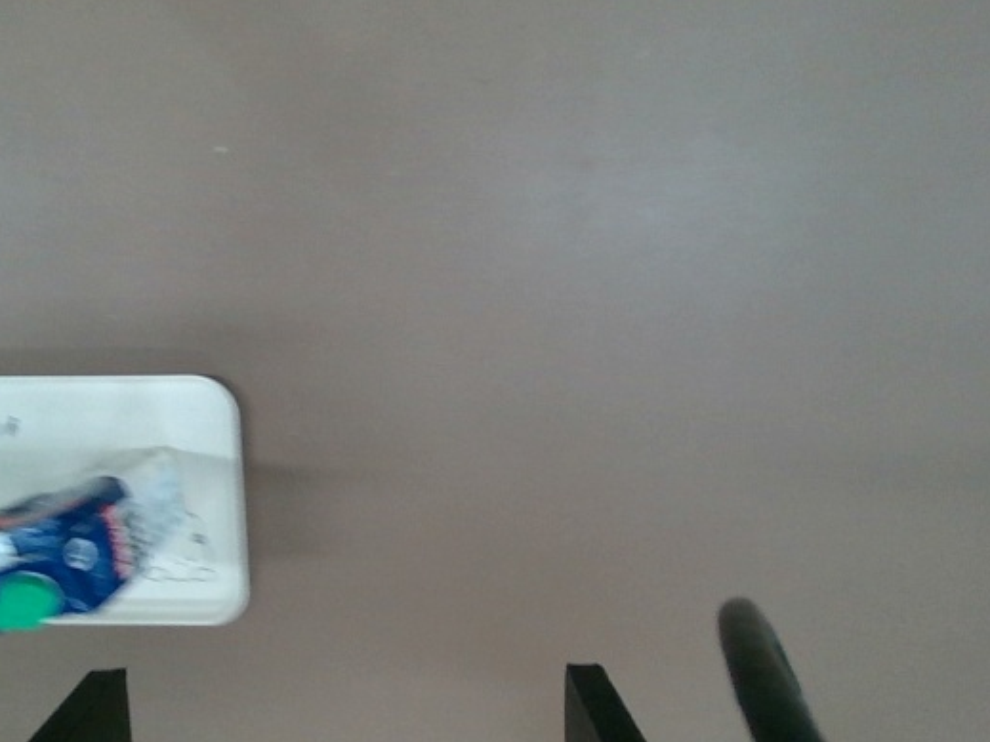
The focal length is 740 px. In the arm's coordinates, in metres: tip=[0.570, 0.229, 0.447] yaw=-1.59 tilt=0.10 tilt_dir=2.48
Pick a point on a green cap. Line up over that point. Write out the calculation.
Green cap: at (23, 597)
Where the gripper would land: (410, 374)
Gap right in the image ≈ -0.215 m
Gap up in the image ≈ -0.096 m
Image right, in the arm's axes = (cos(yaw), sin(yaw)) = (cos(-1.59), sin(-1.59)) = (-0.019, -1.000)
Image up, in the arm's axes = (-sin(yaw), cos(yaw)) = (1.000, -0.019)
Move = gap right × image right + gap up × image up = -0.215 × (-0.019, -1.000) + (-0.096) × (1.000, -0.019) = (-0.092, 0.217) m
New position = tip + move = (0.570, 0.229) + (-0.092, 0.217) = (0.478, 0.446) m
Distance to move = √((-0.092)² + 0.217²) = 0.236 m
Lined up before moving (within 0.02 m)? 0.236 ≥ 0.02, so no
